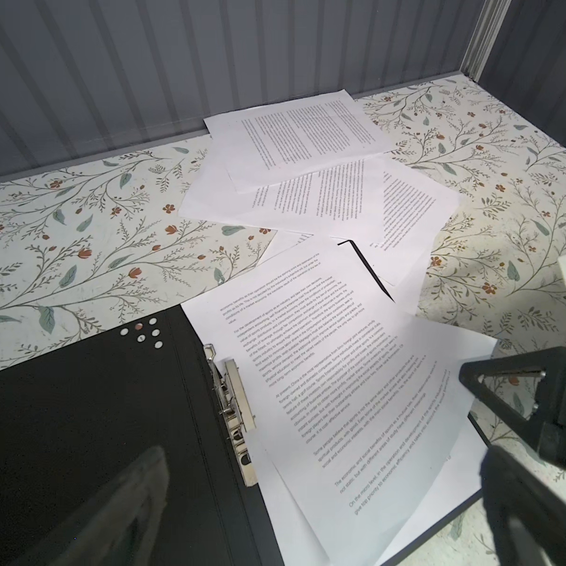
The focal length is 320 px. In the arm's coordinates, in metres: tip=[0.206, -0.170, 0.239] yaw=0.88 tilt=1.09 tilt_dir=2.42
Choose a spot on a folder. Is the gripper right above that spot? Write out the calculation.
Folder: at (16, 441)
Spot straight below the gripper: (305, 509)
Gap right in the image ≈ -0.265 m
Gap up in the image ≈ 0.049 m
Image right, in the arm's axes = (cos(yaw), sin(yaw)) = (cos(0.88), sin(0.88)) = (0.637, 0.771)
Image up, in the arm's axes = (-sin(yaw), cos(yaw)) = (-0.771, 0.637)
Move = gap right × image right + gap up × image up = -0.265 × (0.637, 0.771) + 0.049 × (-0.771, 0.637) = (-0.207, -0.173) m
Target = tip + move = (0.206, -0.170) + (-0.207, -0.173) = (-0.001, -0.343) m
Distance to move = √((-0.207)² + (-0.173)²) = 0.270 m
Lined up (within 0.02 m)? 0.270 ≥ 0.02, so no
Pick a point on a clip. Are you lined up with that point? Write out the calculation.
Clip: at (238, 416)
Spot straight below the gripper: (305, 509)
Gap right in the image ≈ -0.066 m
Gap up in the image ≈ 0.070 m
Image right, in the arm's axes = (cos(yaw), sin(yaw)) = (cos(0.88), sin(0.88)) = (0.637, 0.771)
Image up, in the arm's axes = (-sin(yaw), cos(yaw)) = (-0.771, 0.637)
Move = gap right × image right + gap up × image up = -0.066 × (0.637, 0.771) + 0.070 × (-0.771, 0.637) = (-0.096, -0.006) m
Target = tip + move = (0.206, -0.170) + (-0.096, -0.006) = (0.110, -0.176) m
Distance to move = √((-0.096)² + (-0.006)²) = 0.096 m
Lined up (within 0.02 m)? 0.096 ≥ 0.02, so no
